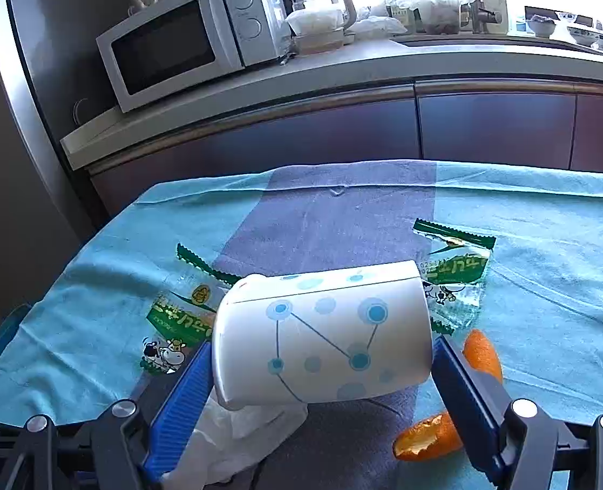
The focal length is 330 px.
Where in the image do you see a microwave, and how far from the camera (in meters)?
[190,41], 0.633 meters

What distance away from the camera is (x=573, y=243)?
0.590 ft

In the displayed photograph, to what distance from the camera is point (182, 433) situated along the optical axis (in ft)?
0.262

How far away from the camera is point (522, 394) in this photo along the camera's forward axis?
122 mm

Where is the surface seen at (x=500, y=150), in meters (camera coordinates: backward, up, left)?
(-0.521, 0.180, -0.367)

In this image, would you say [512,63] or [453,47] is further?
[453,47]

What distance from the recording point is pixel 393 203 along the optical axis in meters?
0.268

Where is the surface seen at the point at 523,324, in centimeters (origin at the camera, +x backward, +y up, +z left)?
(-15.2, -4.3, -12.3)

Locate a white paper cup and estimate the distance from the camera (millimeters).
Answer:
(325, 337), 109 millimeters

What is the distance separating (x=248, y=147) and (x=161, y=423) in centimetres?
56.5

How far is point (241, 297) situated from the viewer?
0.127 meters

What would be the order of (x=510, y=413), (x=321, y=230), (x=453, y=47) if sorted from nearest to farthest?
(x=510, y=413) → (x=321, y=230) → (x=453, y=47)

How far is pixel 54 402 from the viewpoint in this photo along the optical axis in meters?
0.182

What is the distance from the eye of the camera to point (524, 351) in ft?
0.456

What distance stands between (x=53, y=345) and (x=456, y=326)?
324mm

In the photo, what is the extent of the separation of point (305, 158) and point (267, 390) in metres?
0.522

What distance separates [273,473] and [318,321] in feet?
0.275

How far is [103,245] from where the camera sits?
1.154ft

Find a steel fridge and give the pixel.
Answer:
(22,45)

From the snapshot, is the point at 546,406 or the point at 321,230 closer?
the point at 546,406
